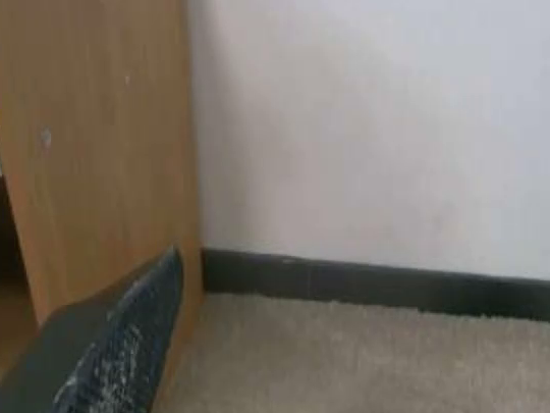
From the lens, the spot at [485, 23] is about twenty-three inches away.
From the lens, the spot at [65, 219] is about sixteen inches away.
From the lens, the spot at [228, 242] is about twenty-nine inches away.
From the lens, the spot at [518, 11] is about twenty-two inches away.
